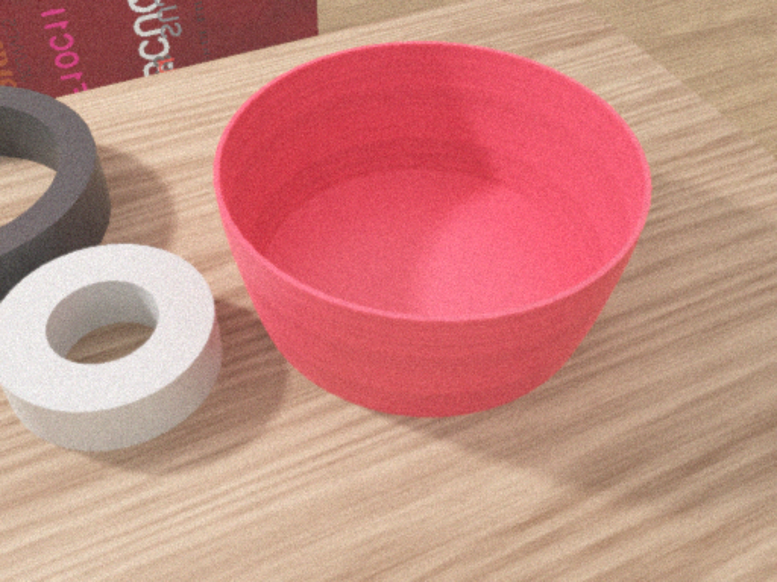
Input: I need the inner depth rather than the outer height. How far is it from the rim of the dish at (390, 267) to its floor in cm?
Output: 4.9 cm
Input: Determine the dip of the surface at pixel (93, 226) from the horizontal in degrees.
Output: 90 deg
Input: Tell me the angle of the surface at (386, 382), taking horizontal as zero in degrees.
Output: 80 deg
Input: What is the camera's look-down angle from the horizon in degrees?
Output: 47 deg
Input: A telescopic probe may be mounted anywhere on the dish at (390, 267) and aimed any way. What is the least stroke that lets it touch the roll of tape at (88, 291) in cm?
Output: 1.0 cm
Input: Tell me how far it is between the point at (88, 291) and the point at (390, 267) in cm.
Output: 9.5 cm
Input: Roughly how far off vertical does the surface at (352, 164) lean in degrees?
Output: 12 deg
